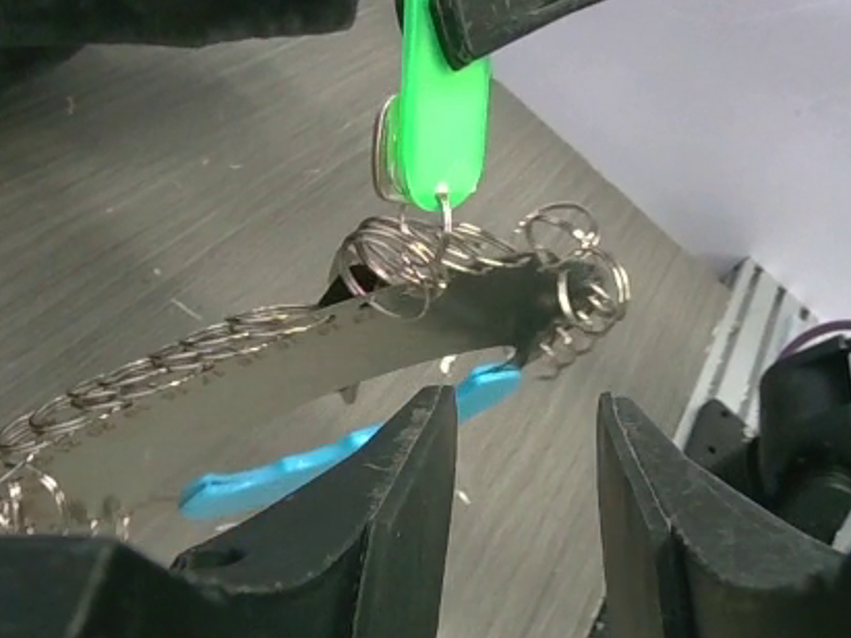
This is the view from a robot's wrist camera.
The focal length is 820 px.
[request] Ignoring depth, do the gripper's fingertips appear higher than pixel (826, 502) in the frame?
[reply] Yes.
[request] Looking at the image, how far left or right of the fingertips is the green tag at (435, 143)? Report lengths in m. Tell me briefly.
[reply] Best guess: 0.016 m left.
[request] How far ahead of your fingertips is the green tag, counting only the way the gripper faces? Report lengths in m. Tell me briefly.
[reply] Roughly 0.037 m ahead of the tips.
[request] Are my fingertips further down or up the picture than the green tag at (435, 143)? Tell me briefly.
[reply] The fingertips are further down in the picture.
